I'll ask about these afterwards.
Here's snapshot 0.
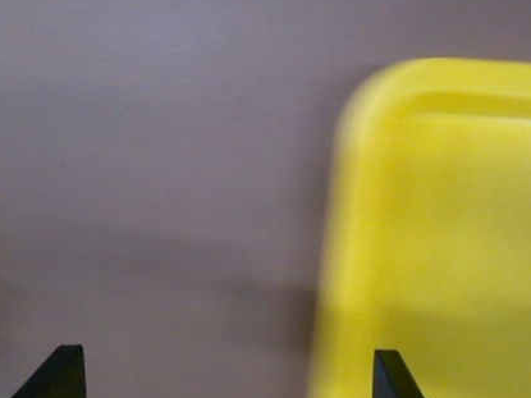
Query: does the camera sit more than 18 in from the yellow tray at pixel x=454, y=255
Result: Nope.
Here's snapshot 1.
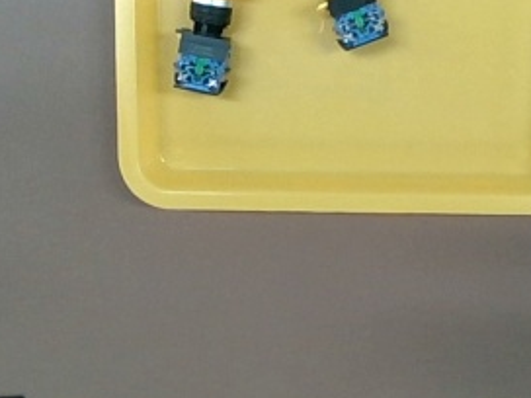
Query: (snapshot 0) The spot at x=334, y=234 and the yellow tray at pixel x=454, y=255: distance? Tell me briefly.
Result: approx 2.4 in
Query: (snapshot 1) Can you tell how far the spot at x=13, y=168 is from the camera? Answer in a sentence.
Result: The spot at x=13, y=168 sits about 23.0 in away.
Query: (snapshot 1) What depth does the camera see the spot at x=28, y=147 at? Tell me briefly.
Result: 22.8 in.
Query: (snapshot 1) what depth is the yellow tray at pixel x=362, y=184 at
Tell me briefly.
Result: Roughly 22.0 in.
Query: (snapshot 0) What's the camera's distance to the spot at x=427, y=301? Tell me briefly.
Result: Depth: 10.2 in.
